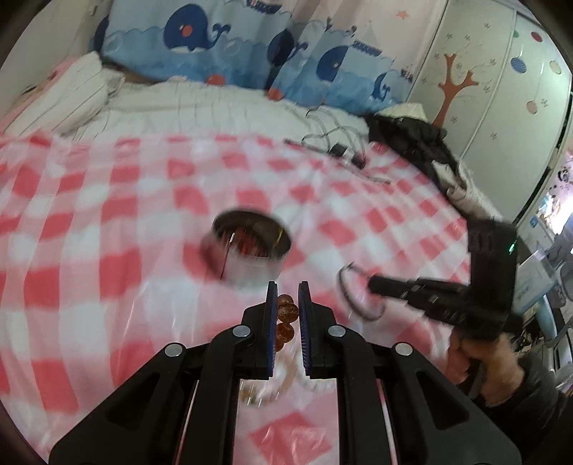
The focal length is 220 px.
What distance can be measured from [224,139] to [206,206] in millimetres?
221

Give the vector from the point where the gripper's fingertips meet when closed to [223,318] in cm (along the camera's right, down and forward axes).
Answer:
(-6.1, 5.1, 7.3)

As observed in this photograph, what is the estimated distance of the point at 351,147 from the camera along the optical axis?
80.1 cm

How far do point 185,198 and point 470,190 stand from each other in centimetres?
84.6

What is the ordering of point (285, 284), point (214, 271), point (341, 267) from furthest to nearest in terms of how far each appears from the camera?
point (341, 267)
point (285, 284)
point (214, 271)

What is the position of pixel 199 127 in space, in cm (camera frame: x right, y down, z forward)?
(-24.0, -29.8, 54.2)

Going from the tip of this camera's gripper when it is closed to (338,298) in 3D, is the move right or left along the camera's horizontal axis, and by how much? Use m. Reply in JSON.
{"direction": "right", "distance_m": 0.070}

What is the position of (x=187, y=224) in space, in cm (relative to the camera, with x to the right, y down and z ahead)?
(-12.4, -1.1, 26.4)

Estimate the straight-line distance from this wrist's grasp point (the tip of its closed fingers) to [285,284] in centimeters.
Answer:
15.0

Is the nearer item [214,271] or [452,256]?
[214,271]

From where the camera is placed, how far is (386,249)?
365 mm

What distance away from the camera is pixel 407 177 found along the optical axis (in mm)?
675

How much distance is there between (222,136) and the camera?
1.518 feet

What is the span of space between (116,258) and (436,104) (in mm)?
1897

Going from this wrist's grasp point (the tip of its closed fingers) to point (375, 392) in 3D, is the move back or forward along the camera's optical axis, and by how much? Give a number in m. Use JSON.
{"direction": "back", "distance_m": 0.082}

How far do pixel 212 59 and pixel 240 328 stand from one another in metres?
1.02

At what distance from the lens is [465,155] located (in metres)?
1.07

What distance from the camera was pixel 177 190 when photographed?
1.015ft

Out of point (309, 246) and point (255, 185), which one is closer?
point (309, 246)

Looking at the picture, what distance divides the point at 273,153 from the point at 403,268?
0.39 metres

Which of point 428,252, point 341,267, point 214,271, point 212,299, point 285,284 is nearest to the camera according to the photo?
point 212,299

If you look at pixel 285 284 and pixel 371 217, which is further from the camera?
pixel 371 217

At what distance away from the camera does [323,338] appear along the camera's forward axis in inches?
3.04

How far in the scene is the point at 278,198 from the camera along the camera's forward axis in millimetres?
393

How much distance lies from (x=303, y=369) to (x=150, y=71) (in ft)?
3.23

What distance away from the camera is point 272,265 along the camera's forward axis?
24.0cm

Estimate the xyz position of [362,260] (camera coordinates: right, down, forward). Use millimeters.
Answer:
(124, 43, 332)
